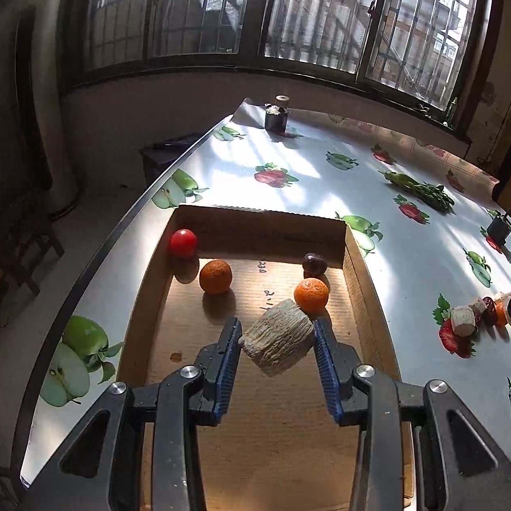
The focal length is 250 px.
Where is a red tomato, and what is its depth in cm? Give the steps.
Location: (183, 241)
Edge pixels: (179, 257), (187, 229)
Span in the image = sqrt((187 - 179)^2 + (257 - 229)^2) = 29 px
Actual span: about 3.0 cm
Distance from the camera = focal length * actual span / span in the image = 250 * 3.0 / 29 = 25.9 cm
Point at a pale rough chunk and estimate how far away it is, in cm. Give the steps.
Location: (279, 339)
Edge pixels: (254, 362), (305, 314)
Span in the image = sqrt((305 - 254)^2 + (362 - 314)^2) = 70 px
Actual span: about 3.2 cm
Distance from the camera = focal length * actual span / span in the image = 250 * 3.2 / 70 = 11.4 cm
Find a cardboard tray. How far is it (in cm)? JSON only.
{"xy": [277, 452], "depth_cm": 14.5}
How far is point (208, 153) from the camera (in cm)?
41.0
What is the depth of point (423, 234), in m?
0.370
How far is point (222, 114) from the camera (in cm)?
115.3
